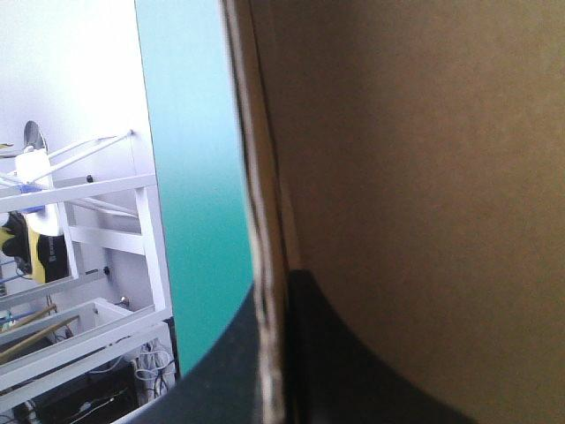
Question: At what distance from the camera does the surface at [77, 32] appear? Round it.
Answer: ~2.6 m

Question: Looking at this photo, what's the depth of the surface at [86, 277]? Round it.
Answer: ~2.7 m

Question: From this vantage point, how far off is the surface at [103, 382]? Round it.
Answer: ~2.0 m

